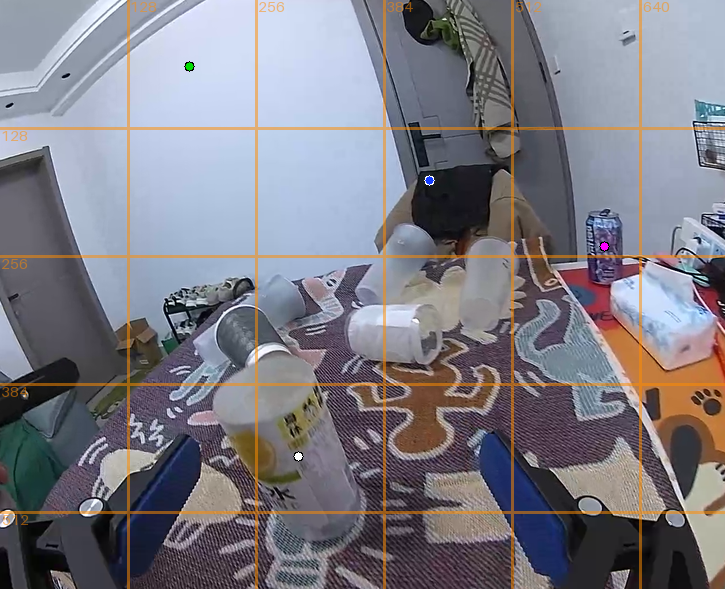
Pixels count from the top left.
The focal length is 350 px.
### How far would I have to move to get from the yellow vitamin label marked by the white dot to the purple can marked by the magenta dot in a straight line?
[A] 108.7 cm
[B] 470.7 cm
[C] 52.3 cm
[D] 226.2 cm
C

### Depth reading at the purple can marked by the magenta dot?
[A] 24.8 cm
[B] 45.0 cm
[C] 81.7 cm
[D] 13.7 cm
B

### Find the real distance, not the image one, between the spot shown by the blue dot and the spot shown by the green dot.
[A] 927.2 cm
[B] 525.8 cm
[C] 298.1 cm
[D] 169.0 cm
D

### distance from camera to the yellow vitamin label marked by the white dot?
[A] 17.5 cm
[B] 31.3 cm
A

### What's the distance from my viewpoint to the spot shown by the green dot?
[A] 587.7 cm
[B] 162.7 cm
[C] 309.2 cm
B

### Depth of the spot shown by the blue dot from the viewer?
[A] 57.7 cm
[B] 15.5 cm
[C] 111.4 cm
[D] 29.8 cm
C

